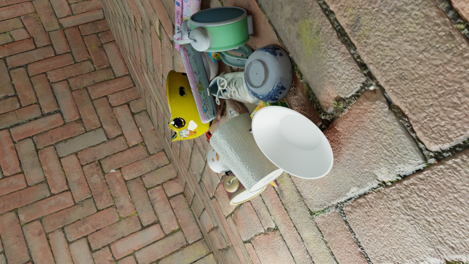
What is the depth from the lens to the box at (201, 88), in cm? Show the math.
Opposite edges: (187, 44), (211, 121)
True size across the line of sight ≈ 22.4 cm
Size in the image = √((211 - 187)² + (121 - 44)²) = 81 px
Focal length ≈ 340 px
Distance from the camera = focal length · true size / size in the image = 340 · 22.4 / 81 = 94.0 cm
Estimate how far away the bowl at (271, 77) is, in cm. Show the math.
Opposite edges: (268, 45), (268, 102)
True size across the line of sight ≈ 11.1 cm
Size in the image = 102 - 45 = 57 px
Distance from the camera = focal length · true size / size in the image = 340 · 11.1 / 57 = 66.2 cm
